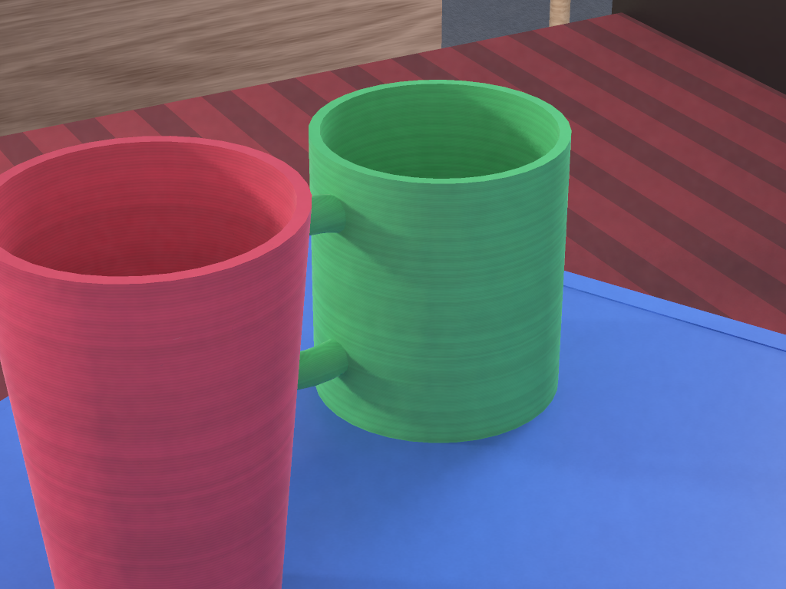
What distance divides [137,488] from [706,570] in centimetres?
14.9

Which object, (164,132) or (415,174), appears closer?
(415,174)

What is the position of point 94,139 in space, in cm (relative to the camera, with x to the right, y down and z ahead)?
(-18.0, -9.3, 104.8)

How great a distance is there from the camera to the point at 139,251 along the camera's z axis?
38.3 cm

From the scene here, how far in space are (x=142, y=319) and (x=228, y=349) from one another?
0.063 feet

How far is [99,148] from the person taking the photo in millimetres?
371

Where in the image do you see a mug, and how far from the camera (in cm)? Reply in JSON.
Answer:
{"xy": [437, 258], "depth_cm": 44.0}

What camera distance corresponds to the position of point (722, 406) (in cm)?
48.3

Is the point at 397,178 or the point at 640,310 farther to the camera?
the point at 640,310

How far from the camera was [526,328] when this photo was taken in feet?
1.51

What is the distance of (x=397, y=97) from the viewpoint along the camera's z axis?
0.49m

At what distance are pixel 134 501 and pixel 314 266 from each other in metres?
0.14

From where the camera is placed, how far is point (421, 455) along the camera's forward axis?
0.46 meters

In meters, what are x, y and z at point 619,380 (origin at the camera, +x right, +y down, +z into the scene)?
(0.064, 0.024, 0.496)

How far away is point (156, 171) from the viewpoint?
14.81 inches

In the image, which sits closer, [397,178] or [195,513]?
[195,513]

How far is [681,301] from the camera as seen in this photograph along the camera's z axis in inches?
34.24

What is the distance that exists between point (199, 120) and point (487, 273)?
652 mm
